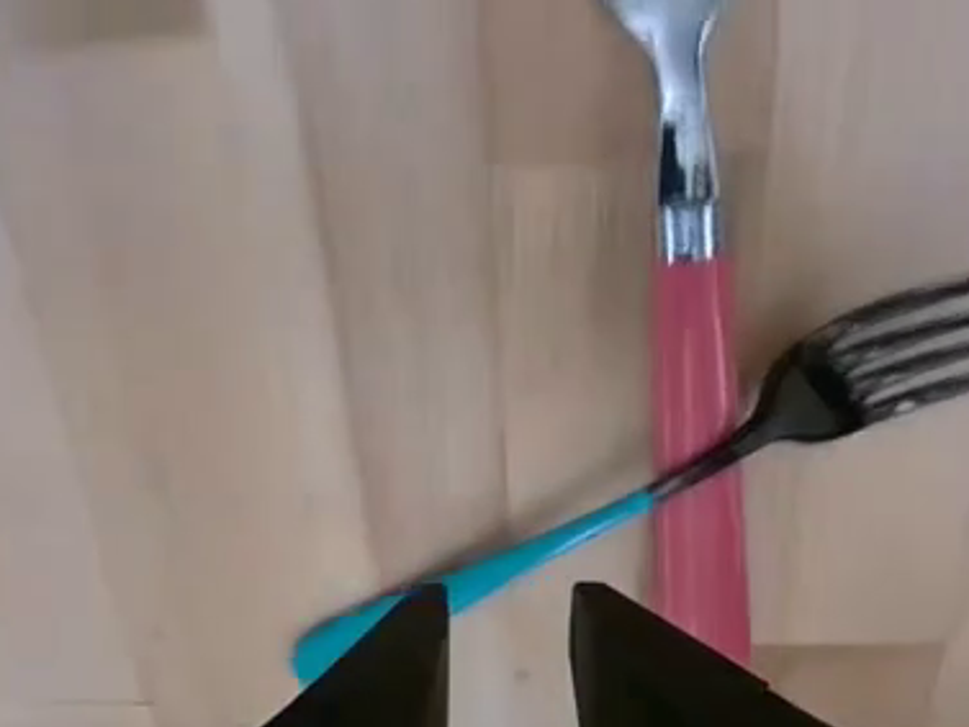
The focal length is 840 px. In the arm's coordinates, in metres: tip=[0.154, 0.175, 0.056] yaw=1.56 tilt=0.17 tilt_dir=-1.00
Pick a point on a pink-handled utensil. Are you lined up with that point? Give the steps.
Pink-handled utensil: pixel (700, 386)
Going straight down, the gripper lands at: (528, 427)
Offset right in the image: about 0.030 m
Offset up in the image: about 0.013 m
Image right, in the arm's axes = (cos(yaw), sin(yaw)) = (cos(1.56), sin(1.56)) = (0.011, 1.000)
Image up, in the arm's axes = (-sin(yaw), cos(yaw)) = (-1.000, 0.011)
Move = offset right * image right + offset up * image up = 0.030 * (0.011, 1.000) + 0.013 * (-1.000, 0.011) = (-0.013, 0.030) m
New position = tip + move = (0.154, 0.175) + (-0.013, 0.030) = (0.141, 0.205) m
Distance to move = sqrt((-0.013)^2 + 0.030^2) = 0.033 m
Lined up (within 0.02 m)? 0.033 >= 0.02, so no
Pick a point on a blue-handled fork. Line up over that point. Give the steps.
Blue-handled fork: pixel (559, 540)
Going straight down, the gripper lands at: (528, 427)
Offset right in the image: about 0.007 m
Offset up in the image: about -0.023 m
Image right, in the arm's axes = (cos(yaw), sin(yaw)) = (cos(1.56), sin(1.56)) = (0.011, 1.000)
Image up, in the arm's axes = (-sin(yaw), cos(yaw)) = (-1.000, 0.011)
Move = offset right * image right + offset up * image up = 0.007 * (0.011, 1.000) + (-0.023) * (-1.000, 0.011) = (0.023, 0.007) m
New position = tip + move = (0.154, 0.175) + (0.023, 0.007) = (0.177, 0.182) m
Distance to move = sqrt(0.023^2 + 0.007^2) = 0.024 m
Lined up to begin with (within 0.02 m)? 0.024 >= 0.02, so no
